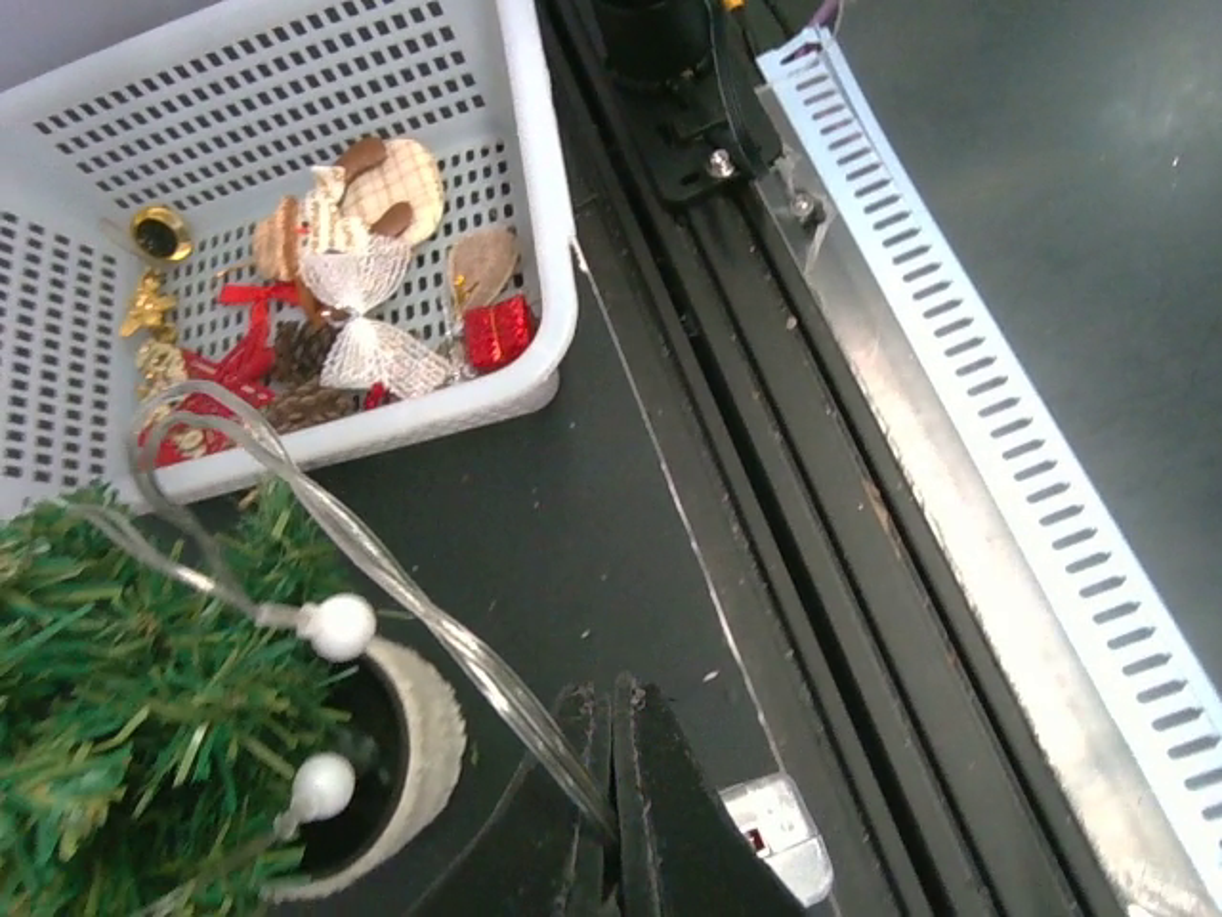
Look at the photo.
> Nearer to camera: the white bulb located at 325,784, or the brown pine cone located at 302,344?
the white bulb
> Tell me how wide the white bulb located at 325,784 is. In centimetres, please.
1.6cm
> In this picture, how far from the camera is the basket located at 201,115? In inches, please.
17.0in
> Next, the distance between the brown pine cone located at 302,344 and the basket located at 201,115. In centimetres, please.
16.1cm
